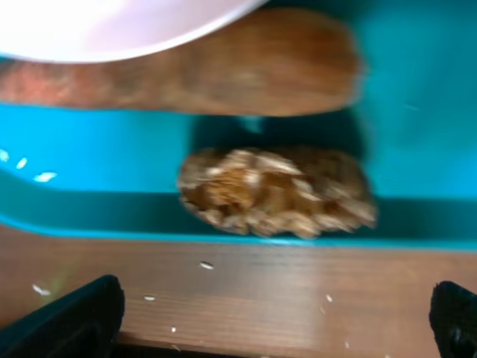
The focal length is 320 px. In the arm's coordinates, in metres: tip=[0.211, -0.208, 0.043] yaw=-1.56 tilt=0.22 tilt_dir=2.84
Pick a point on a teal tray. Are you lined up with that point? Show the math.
Teal tray: pixel (468, 128)
Where the gripper would land: (280, 234)
Gap right in the image ≈ 0.061 m
Gap up in the image ≈ 0.032 m
Image right, in the arm's axes = (cos(yaw), sin(yaw)) = (cos(-1.56), sin(-1.56)) = (0.011, -1.000)
Image up, in the arm's axes = (-sin(yaw), cos(yaw)) = (1.000, 0.011)
Move = gap right × image right + gap up × image up = 0.061 × (0.011, -1.000) + 0.032 × (1.000, 0.011) = (0.033, -0.061) m
Target = tip + move = (0.211, -0.208) + (0.033, -0.061) = (0.244, -0.269) m
Distance to move = √(0.033² + (-0.061)²) = 0.069 m
Lined up (within 0.02 m)? 0.069 ≥ 0.02, so no
